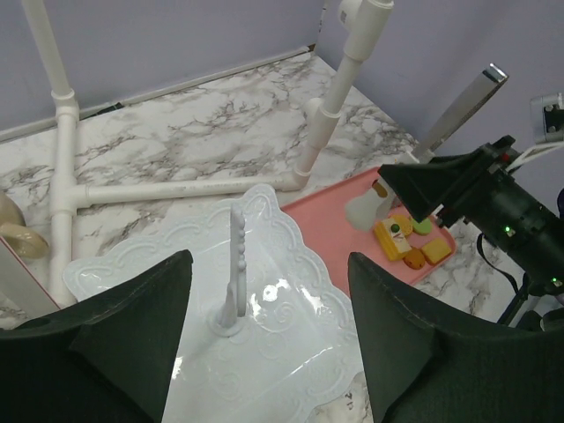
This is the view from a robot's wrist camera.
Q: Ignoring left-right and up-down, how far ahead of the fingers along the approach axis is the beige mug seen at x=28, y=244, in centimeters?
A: About 14.9 centimeters along the axis.
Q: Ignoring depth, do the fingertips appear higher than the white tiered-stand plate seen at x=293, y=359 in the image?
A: Yes.
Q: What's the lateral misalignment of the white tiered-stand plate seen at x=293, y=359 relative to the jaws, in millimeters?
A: That's 12 millimeters to the right.
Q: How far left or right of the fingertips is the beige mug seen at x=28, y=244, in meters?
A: Estimate: 0.292 meters to the left.
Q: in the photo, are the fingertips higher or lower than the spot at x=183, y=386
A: In the photo, the fingertips appear higher than the spot at x=183, y=386.
